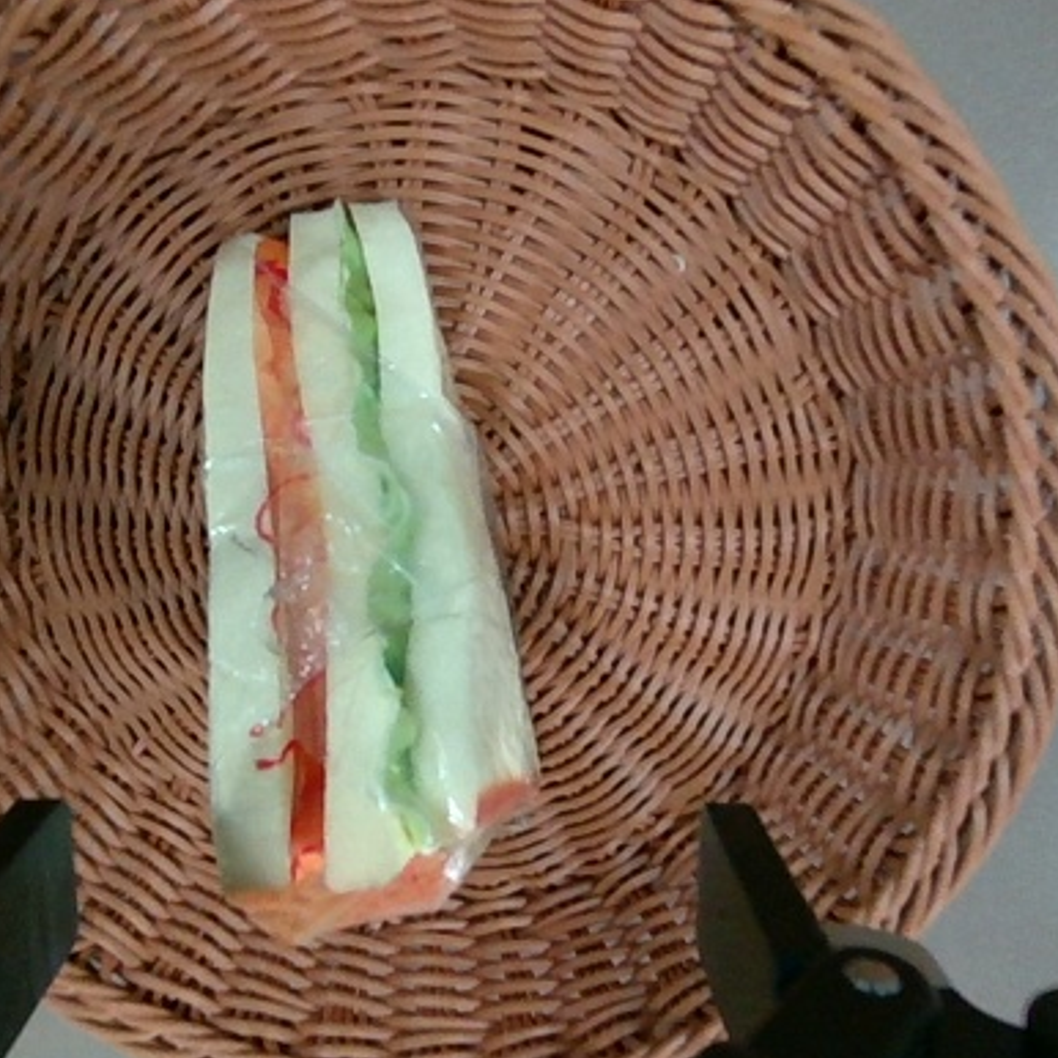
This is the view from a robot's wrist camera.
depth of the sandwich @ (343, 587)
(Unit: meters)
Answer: Roughly 0.186 m.
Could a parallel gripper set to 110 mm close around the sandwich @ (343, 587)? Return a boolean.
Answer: true
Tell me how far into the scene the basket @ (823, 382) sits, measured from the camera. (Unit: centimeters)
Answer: The camera is 25.7 cm from the basket @ (823, 382).
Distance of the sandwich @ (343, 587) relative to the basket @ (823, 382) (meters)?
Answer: It comes to 0.135 m.
